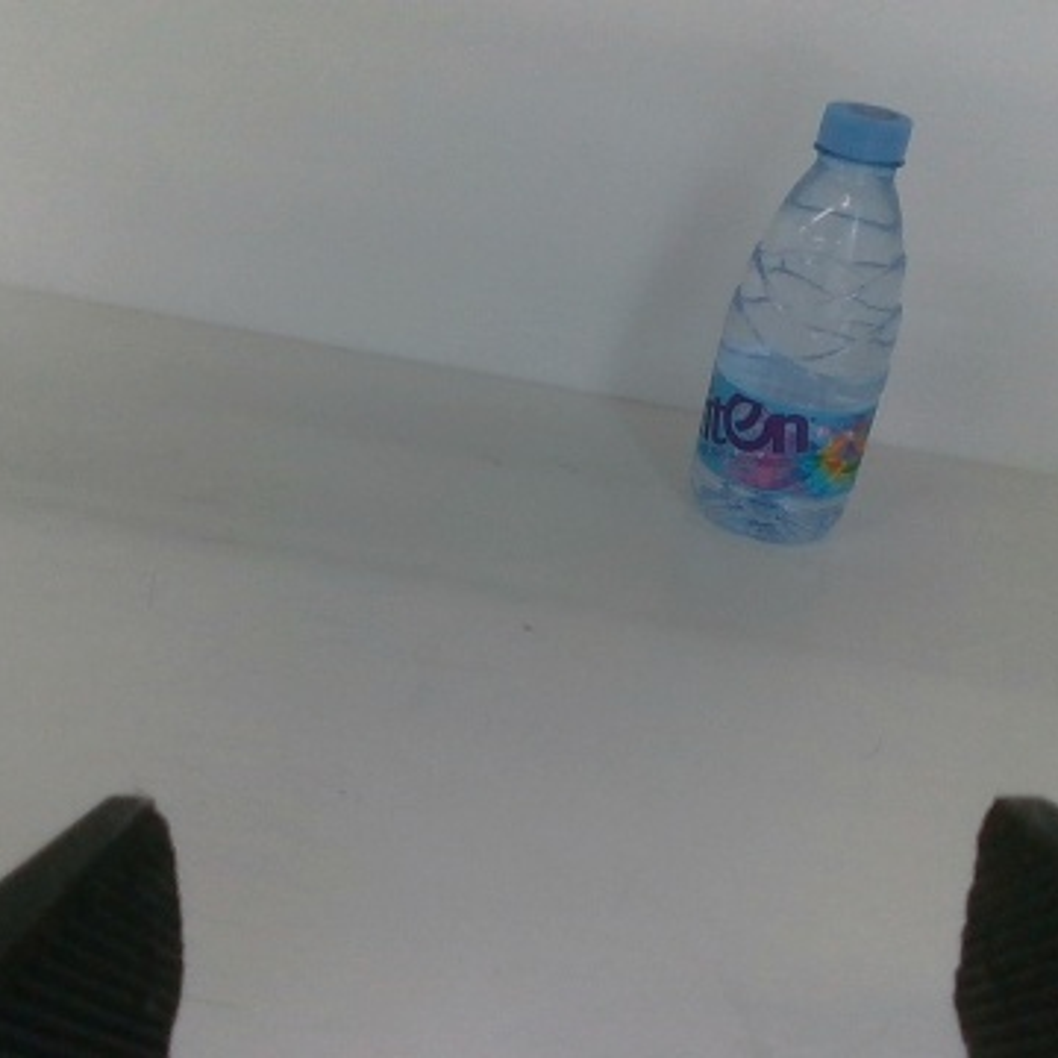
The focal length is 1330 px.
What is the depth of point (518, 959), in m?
0.329
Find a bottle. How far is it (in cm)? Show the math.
Position in the image: (809, 336)
Endpoints: (761, 539), (863, 104)
Span in pixels = √((863 − 761)² + (539 − 104)²) = 447 px
Physical span ≈ 16.9 cm
Depth = focal length × physical span ÷ span in pixels = 1330 × 16.9 ÷ 447 = 50.3 cm
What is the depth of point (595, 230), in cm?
61.7
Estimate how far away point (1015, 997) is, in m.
0.108
